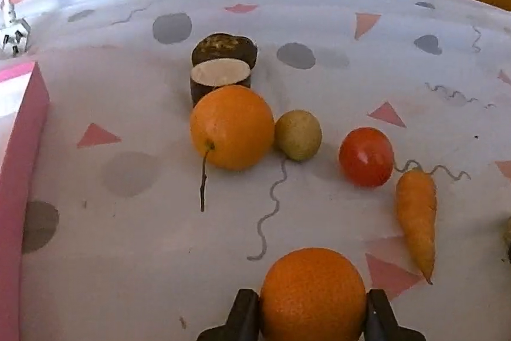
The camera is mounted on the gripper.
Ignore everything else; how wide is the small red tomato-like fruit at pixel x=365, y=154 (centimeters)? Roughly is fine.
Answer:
3 centimeters.
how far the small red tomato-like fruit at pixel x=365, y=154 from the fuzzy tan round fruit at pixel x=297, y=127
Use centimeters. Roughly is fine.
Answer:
4 centimeters.
